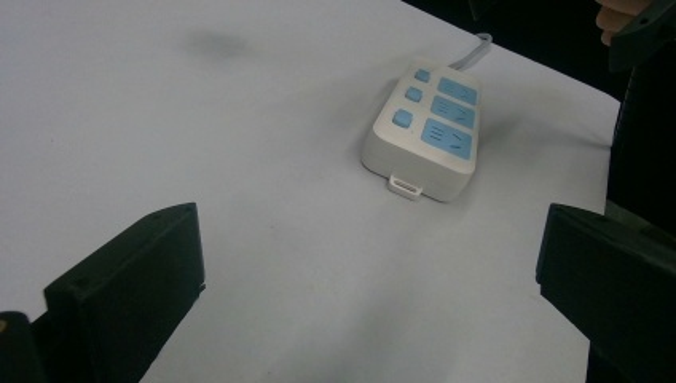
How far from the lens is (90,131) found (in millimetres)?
203

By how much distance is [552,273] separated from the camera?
76 mm

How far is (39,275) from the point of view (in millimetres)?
141

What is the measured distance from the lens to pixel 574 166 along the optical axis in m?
0.317

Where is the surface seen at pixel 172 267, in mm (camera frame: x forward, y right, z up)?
(75, -36, -16)

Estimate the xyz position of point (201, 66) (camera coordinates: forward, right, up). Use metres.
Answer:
(0.281, -0.111, 0.102)

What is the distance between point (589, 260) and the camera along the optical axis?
68 mm

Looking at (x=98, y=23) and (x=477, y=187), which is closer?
(x=477, y=187)

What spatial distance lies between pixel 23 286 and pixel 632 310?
7.61 inches

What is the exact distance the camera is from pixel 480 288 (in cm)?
19.1

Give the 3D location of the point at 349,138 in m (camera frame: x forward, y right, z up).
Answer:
(0.261, 0.009, 0.040)

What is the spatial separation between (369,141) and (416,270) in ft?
0.291

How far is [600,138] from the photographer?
14.86 inches

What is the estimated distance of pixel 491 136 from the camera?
31.8 cm

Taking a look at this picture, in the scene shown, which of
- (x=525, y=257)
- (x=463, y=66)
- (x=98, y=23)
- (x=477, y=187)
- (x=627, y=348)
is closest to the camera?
(x=627, y=348)

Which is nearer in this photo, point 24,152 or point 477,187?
point 24,152

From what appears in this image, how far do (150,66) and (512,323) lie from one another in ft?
0.983

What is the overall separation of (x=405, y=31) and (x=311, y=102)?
256 millimetres

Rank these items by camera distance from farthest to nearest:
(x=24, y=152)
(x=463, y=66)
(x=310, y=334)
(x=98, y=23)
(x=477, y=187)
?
1. (x=463, y=66)
2. (x=98, y=23)
3. (x=477, y=187)
4. (x=24, y=152)
5. (x=310, y=334)

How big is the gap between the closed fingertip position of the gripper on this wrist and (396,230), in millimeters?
97

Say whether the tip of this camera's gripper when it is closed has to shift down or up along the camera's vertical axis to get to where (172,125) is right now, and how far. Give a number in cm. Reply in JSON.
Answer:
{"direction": "up", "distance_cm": 5.1}

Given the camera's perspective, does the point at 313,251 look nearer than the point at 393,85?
Yes

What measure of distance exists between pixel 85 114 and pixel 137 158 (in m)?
0.053

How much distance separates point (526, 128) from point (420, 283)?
249 millimetres

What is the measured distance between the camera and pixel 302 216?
19.6 cm

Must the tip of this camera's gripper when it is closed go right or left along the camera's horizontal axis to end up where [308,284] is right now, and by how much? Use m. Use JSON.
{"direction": "left", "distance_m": 0.024}

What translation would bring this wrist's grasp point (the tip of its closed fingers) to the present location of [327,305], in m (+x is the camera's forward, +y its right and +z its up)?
(0.049, -0.015, -0.046)
